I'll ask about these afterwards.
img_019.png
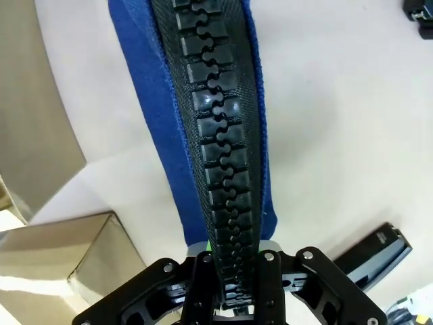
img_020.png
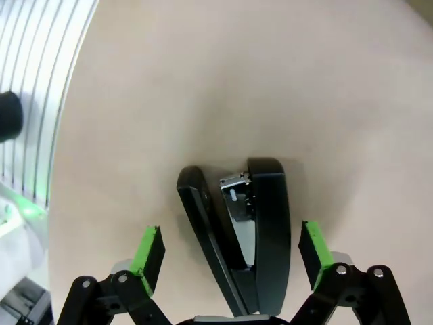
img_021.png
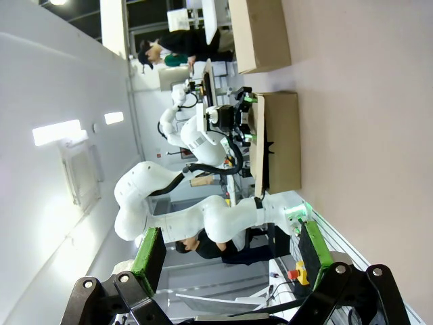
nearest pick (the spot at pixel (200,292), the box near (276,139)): the box near (276,139)
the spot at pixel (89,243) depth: 2581mm
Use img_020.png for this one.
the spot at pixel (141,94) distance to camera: 136mm
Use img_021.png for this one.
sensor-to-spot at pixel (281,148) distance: 561mm
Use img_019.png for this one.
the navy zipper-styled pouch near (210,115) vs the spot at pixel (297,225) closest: the navy zipper-styled pouch near (210,115)
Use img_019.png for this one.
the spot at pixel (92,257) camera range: 156mm
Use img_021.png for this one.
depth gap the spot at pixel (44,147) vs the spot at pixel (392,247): 1730mm
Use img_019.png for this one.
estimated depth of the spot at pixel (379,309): 65mm
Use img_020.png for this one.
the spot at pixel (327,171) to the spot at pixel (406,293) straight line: 186mm
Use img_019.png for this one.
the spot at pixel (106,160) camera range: 182mm
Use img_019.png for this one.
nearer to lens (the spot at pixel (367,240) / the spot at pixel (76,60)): the spot at pixel (76,60)
